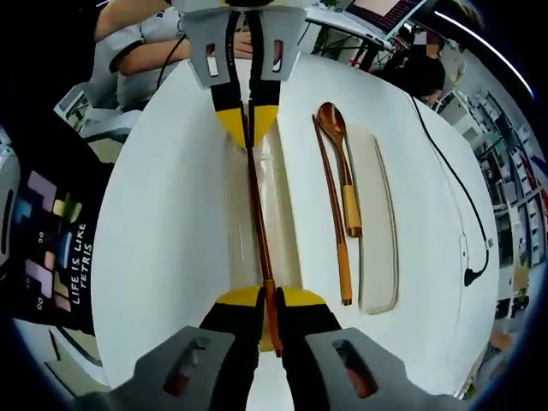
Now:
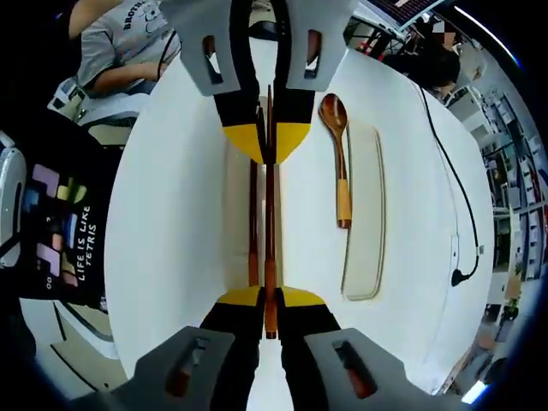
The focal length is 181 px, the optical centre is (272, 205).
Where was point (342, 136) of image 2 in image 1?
[343, 143]
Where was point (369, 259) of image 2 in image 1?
[383, 268]
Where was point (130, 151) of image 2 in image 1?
[123, 161]
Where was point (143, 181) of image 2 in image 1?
[135, 192]
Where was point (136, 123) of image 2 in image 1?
[131, 134]
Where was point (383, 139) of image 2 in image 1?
[382, 146]
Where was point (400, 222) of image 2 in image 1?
[409, 226]
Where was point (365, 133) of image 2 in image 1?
[364, 141]
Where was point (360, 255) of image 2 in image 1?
[374, 264]
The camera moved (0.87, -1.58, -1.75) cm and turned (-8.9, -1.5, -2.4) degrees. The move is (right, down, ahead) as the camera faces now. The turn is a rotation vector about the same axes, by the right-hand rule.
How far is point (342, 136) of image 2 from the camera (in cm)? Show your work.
In image 1: (343, 143)
Lens distortion: too large to triangulate
Depth: about 20.9 cm
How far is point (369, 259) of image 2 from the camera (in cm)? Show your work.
In image 1: (383, 268)
Lens distortion: too large to triangulate
Depth: about 18.2 cm
